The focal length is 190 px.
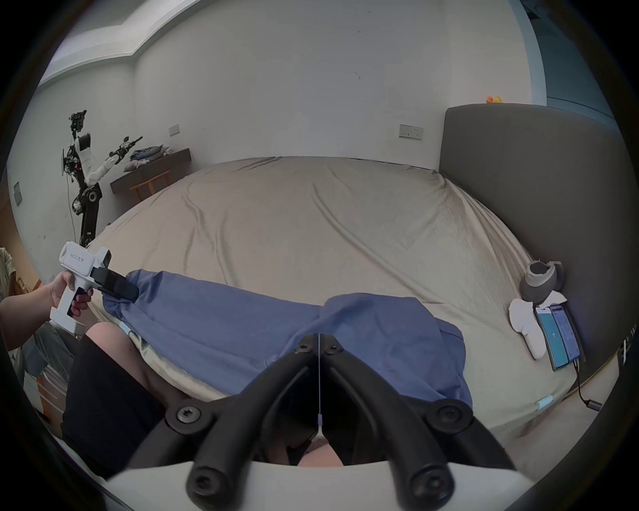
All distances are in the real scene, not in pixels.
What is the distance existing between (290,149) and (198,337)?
57.24 inches

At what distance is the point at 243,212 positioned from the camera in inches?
22.35

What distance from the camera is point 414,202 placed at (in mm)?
607

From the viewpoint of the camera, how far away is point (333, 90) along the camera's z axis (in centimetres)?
98.1

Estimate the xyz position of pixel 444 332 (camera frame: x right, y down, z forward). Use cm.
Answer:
(17.5, 10.7, 21.3)

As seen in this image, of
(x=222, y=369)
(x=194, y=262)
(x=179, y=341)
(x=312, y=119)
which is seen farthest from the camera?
(x=312, y=119)

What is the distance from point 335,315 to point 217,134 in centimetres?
182.3

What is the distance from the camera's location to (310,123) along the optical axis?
1.164 m

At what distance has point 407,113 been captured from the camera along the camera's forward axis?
0.977 metres

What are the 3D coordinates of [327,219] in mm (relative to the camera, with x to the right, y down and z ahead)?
(22, -99, 507)

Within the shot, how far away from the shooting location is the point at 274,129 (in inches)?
48.27

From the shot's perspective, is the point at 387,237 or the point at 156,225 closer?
the point at 387,237

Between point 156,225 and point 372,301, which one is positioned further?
point 156,225

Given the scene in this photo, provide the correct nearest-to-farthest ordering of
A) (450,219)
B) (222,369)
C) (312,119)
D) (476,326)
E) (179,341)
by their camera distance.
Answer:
1. (222,369)
2. (179,341)
3. (476,326)
4. (450,219)
5. (312,119)

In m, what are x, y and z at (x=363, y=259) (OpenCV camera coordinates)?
(0.089, 0.008, 0.371)

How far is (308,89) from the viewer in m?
1.002

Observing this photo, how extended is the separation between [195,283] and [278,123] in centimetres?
139.4

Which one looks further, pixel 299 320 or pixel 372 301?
pixel 372 301

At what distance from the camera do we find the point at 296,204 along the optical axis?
596 millimetres

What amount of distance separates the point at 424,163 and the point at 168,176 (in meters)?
2.255

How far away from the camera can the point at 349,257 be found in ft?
1.234

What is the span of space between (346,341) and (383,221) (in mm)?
375

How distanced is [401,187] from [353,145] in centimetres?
70.3
